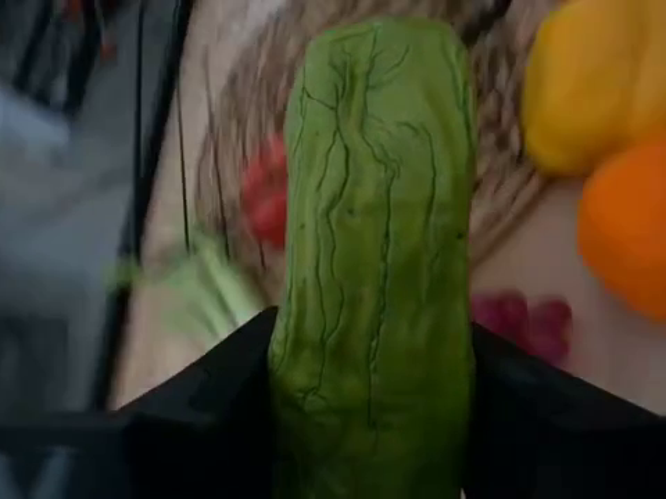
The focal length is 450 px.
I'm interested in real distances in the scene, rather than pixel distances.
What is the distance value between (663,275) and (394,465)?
141 millimetres

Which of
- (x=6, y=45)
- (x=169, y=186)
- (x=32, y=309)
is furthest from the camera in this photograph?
(x=6, y=45)

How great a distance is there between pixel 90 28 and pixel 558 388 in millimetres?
4649

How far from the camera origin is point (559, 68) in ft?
0.657

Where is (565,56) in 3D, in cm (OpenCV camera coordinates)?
(10.2, -8.5, 20.0)

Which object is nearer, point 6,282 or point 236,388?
point 236,388

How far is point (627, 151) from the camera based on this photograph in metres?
0.186

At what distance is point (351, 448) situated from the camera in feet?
0.237

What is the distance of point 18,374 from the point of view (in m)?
2.588

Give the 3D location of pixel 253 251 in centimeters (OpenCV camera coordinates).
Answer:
(-6.8, 0.2, 38.1)

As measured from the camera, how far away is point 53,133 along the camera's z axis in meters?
3.459

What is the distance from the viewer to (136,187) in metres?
0.553

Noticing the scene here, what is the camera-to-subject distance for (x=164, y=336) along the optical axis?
424 mm

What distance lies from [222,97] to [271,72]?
0.080 metres

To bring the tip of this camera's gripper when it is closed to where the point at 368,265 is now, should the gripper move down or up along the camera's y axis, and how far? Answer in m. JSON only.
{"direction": "up", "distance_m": 0.018}

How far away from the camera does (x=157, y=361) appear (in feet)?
1.368

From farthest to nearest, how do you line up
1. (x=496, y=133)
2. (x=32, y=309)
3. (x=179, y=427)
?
(x=32, y=309) > (x=496, y=133) > (x=179, y=427)

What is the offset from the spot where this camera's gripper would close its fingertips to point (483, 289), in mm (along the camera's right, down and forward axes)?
(80, 3, 151)

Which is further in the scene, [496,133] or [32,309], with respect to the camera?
[32,309]

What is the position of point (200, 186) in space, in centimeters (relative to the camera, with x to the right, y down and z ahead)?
(-14.1, -6.7, 47.4)

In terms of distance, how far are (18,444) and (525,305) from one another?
0.750ft

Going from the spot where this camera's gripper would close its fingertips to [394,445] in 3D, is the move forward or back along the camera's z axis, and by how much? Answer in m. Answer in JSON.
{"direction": "back", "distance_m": 0.037}

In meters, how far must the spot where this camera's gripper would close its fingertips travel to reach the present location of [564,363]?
0.157

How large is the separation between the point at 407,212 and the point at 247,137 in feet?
1.332

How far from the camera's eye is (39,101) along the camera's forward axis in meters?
3.530

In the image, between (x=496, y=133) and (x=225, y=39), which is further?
(x=225, y=39)

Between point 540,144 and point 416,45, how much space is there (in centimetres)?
16.7
